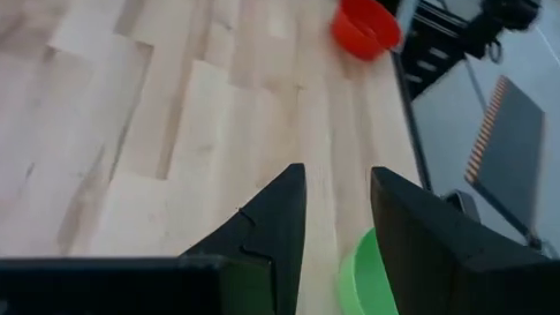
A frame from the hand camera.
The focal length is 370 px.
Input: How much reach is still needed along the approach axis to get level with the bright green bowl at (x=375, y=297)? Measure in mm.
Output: around 186 mm
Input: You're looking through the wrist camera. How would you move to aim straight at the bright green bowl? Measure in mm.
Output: right by 58 mm and down by 237 mm
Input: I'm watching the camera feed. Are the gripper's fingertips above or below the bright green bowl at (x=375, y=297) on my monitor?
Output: above
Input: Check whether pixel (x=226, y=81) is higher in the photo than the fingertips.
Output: yes
